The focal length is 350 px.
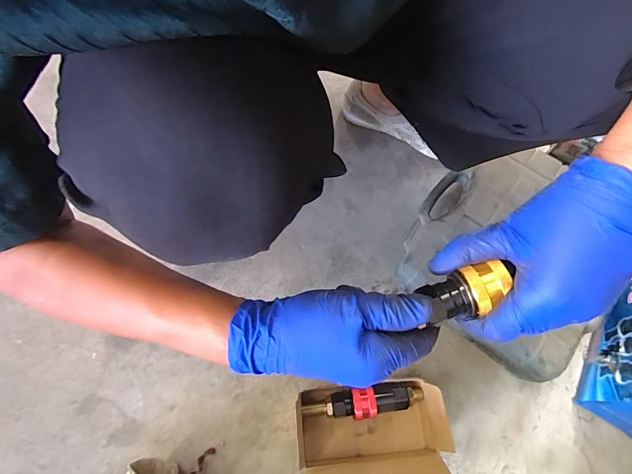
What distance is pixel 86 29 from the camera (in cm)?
13.8

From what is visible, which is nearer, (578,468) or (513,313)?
(513,313)

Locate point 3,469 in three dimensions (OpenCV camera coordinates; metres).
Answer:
(-0.374, 0.279, 0.423)

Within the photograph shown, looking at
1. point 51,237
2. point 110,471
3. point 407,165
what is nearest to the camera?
point 51,237

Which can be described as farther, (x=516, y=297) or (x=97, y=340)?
(x=97, y=340)

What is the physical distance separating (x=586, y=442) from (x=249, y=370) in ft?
1.558

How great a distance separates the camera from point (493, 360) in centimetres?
49.2

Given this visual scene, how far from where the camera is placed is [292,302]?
0.246 metres

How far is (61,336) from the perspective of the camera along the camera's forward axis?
488 millimetres

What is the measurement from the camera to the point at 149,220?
0.164 m

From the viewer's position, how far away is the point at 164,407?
45.4 centimetres

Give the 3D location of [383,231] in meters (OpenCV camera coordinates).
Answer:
(0.109, -0.010, 0.571)

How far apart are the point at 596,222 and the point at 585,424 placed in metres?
0.410

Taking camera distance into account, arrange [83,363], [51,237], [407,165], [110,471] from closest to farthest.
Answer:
[51,237] → [110,471] → [83,363] → [407,165]

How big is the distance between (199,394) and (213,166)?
0.401 meters

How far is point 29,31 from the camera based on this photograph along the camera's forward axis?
0.428ft

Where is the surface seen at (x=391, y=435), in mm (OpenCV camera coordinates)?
(96, 251, 447)

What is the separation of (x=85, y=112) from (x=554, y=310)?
0.275m

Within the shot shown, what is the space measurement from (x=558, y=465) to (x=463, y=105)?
452 mm

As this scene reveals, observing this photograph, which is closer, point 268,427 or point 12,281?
point 12,281

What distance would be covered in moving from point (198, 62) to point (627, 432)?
623 mm

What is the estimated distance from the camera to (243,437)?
44.0 centimetres

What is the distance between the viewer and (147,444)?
437 millimetres
